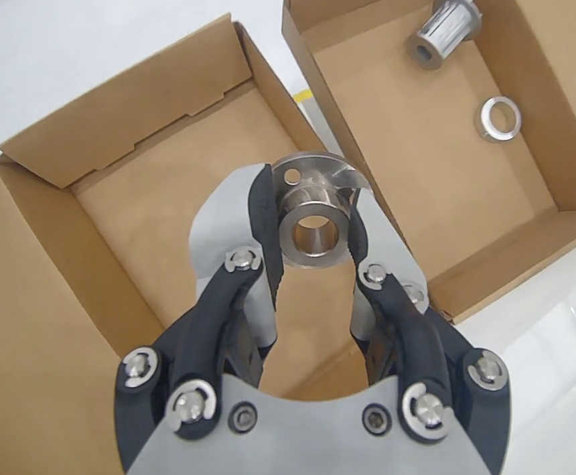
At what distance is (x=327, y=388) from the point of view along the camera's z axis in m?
0.31

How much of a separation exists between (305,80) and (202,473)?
318mm

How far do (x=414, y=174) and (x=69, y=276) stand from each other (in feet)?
1.06

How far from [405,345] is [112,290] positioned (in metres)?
0.26

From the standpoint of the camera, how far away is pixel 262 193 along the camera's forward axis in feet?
0.39

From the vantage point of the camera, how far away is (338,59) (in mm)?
308

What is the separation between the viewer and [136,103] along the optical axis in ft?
0.80

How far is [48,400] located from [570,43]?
55.5 centimetres

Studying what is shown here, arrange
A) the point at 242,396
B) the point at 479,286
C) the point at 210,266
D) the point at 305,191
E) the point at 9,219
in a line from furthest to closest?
the point at 479,286, the point at 9,219, the point at 305,191, the point at 210,266, the point at 242,396

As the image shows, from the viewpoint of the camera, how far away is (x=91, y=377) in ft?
0.84

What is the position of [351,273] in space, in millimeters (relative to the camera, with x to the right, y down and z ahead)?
(63, 35, 321)

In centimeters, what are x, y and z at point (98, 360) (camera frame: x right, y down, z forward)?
(-14.4, 9.2, 25.2)

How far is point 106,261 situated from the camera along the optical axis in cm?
28.3

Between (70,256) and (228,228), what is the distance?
21.8cm

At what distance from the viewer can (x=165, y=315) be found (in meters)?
0.31

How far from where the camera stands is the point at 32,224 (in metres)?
0.24

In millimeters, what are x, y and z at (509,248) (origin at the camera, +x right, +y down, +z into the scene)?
(235, 12, 334)

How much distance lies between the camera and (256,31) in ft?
1.06

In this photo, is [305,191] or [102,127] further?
[102,127]

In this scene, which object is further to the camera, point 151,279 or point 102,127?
point 151,279

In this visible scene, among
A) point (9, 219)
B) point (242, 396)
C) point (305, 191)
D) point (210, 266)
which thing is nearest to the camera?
point (242, 396)

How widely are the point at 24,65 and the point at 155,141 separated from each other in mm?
186

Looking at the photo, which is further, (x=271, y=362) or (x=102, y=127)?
(x=271, y=362)
